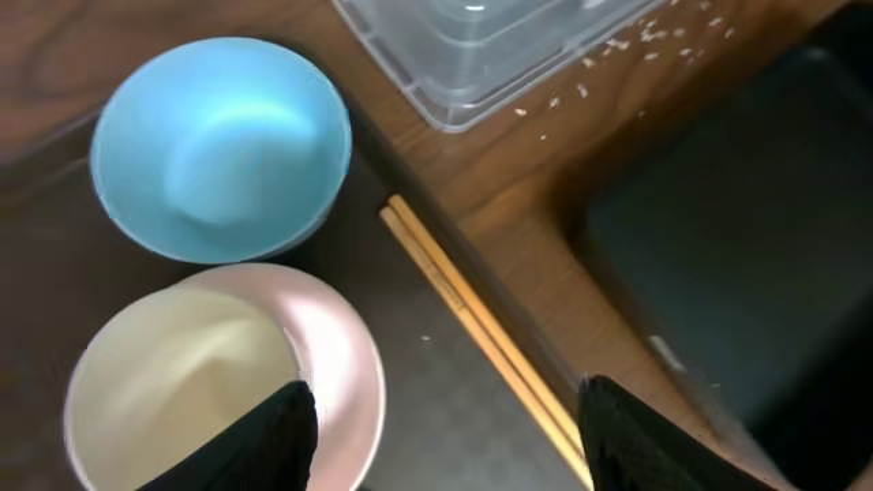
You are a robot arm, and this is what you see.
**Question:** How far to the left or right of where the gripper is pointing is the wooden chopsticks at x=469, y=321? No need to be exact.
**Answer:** 17 millimeters right

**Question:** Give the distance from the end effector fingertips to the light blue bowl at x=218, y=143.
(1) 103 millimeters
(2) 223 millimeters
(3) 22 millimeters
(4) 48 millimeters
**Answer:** 2

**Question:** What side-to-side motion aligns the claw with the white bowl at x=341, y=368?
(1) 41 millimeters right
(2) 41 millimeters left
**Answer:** 2

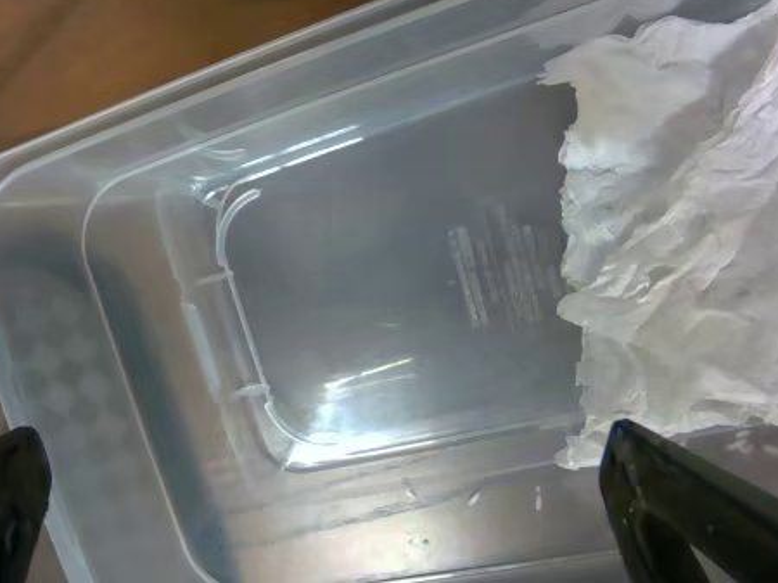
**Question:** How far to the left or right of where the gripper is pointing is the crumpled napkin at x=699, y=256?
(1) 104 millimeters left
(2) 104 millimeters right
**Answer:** 2

